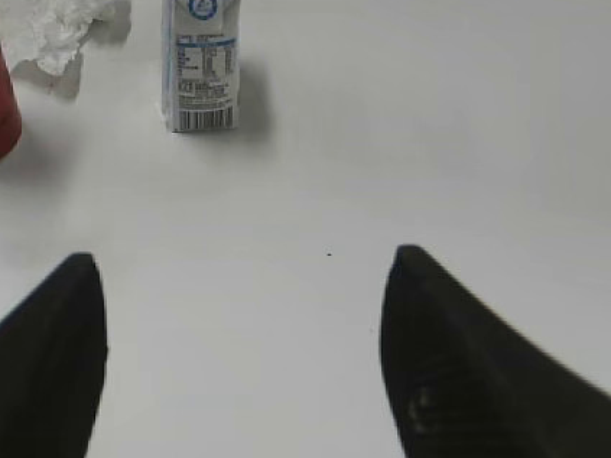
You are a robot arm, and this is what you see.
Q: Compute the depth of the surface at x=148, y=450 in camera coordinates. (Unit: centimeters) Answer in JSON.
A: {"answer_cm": 30.5}
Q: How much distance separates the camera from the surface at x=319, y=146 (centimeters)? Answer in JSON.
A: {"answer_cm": 40.9}
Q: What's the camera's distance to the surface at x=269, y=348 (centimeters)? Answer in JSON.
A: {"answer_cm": 33.7}
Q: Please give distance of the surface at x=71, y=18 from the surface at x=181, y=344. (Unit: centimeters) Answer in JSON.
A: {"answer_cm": 21.7}
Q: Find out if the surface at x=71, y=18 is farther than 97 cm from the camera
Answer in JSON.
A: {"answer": false}
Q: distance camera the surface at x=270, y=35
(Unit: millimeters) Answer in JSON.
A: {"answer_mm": 455}
